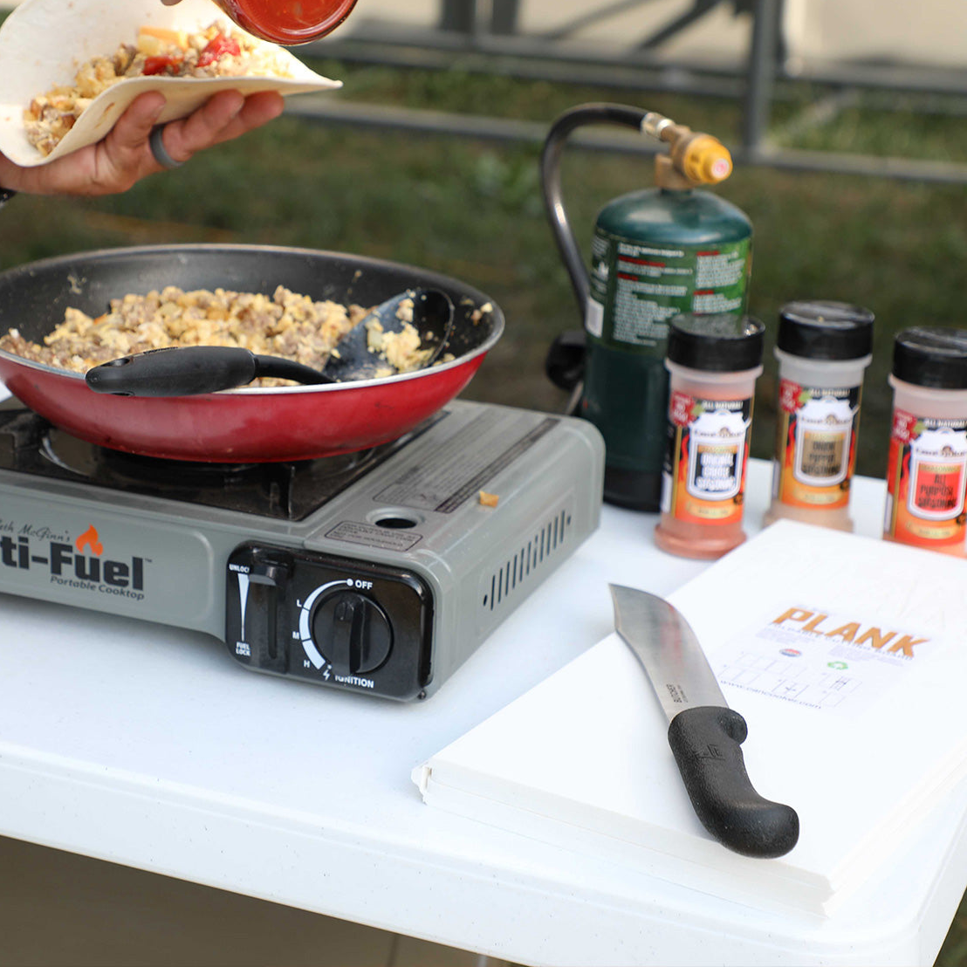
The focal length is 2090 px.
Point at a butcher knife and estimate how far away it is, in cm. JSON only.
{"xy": [702, 728], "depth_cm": 97.6}
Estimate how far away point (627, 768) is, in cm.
98.4
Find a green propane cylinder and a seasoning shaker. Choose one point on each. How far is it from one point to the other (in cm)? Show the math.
Green propane cylinder: pixel (646, 284), depth ≈ 125.6 cm
Seasoning shaker: pixel (708, 431), depth ≈ 120.3 cm
Offset in the image plane ≈ 9.2 cm
Depth offset = 125.6 - 120.3 = 5.3 cm
Straight-line distance = √(offset in the image plane² + depth offset²) = √(9.2² + 5.3²) = 10.6 cm
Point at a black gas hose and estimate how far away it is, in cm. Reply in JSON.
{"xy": [554, 178], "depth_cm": 137.3}
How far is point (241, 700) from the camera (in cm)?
107.7
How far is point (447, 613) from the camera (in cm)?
104.7
